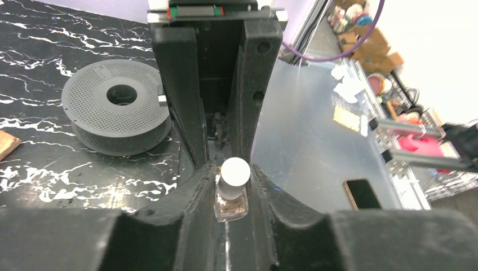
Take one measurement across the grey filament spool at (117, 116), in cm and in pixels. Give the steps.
True size ≈ 20.0 cm
Endpoints: (104, 61), (127, 155)
Size in the image = √((127 - 104)² + (155 - 61)²) = 97 px
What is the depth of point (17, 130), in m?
0.440
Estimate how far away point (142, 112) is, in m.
0.453
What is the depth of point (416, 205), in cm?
59.8
